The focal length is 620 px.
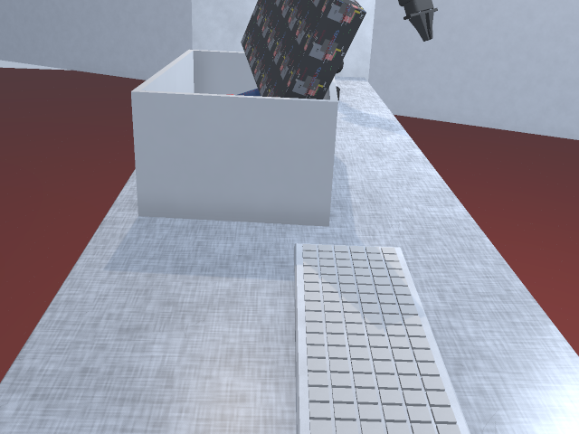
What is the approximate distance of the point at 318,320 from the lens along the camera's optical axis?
1.922ft

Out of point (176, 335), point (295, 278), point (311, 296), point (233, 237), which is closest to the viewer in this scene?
point (176, 335)

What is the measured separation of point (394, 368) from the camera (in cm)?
52.7

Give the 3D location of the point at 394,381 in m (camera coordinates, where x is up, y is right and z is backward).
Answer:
(-0.135, 0.087, -0.506)

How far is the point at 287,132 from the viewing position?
784mm

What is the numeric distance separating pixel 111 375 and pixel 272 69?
0.49m

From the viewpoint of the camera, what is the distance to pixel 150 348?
0.56 meters

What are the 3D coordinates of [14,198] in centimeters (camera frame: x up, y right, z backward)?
(8.1, -119.9, -268.0)

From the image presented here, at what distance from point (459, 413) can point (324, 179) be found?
0.40m

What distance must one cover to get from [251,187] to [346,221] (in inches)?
5.60

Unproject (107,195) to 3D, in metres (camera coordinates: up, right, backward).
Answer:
(0.095, -0.816, -2.754)

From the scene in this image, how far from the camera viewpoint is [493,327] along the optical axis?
0.62m

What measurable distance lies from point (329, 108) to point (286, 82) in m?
0.07

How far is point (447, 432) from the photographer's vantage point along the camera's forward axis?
0.45 metres

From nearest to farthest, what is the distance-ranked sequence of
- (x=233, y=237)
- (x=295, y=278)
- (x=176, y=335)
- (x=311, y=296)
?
(x=176, y=335) < (x=311, y=296) < (x=295, y=278) < (x=233, y=237)

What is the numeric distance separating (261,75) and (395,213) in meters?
0.28

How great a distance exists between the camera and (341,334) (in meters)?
0.56

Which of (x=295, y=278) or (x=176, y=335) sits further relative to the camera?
(x=295, y=278)

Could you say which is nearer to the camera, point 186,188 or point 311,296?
point 311,296

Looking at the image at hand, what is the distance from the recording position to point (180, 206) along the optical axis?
83.0cm

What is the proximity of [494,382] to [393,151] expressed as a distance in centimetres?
69.0

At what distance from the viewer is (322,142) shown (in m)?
0.79
